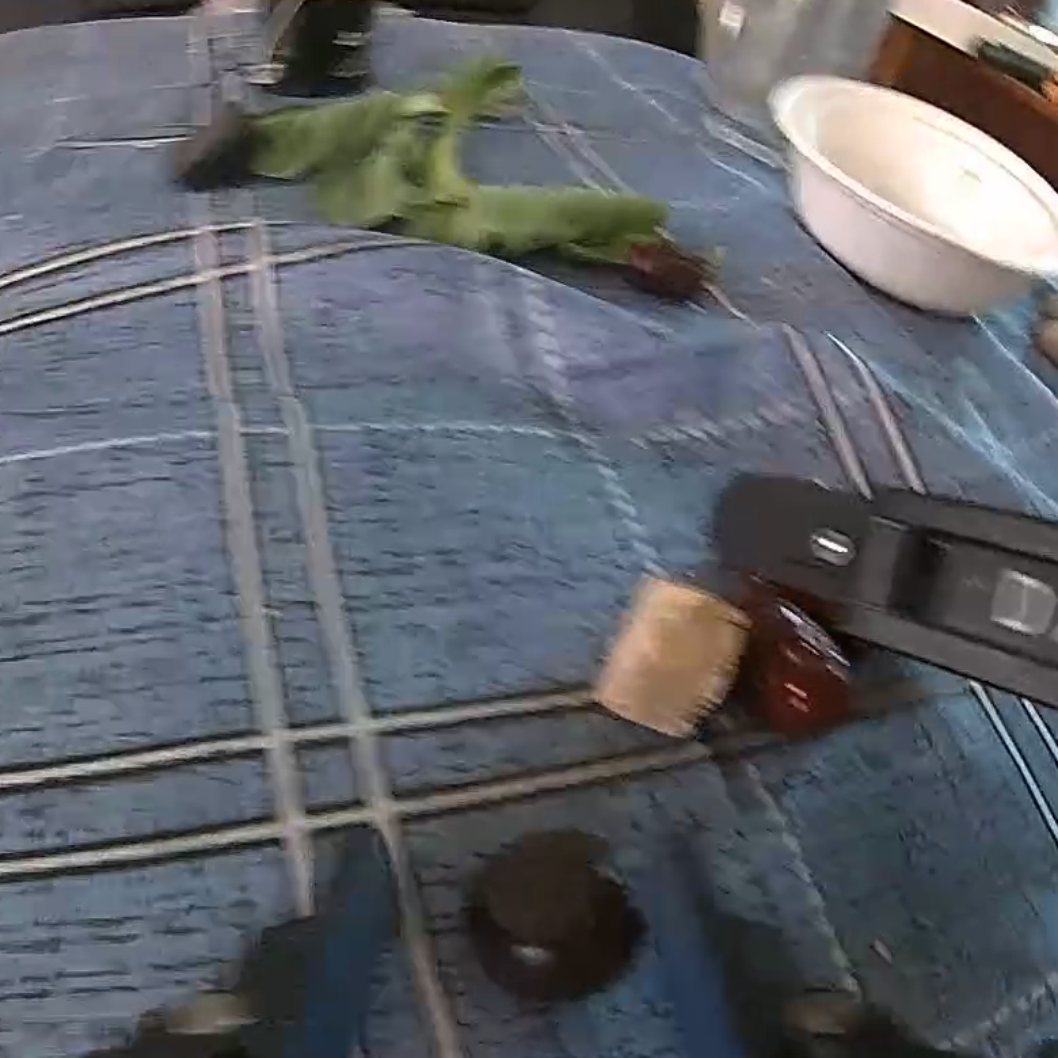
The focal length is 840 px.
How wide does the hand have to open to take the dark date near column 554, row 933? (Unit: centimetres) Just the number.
2.4
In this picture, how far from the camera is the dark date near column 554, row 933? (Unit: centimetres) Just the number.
11.3
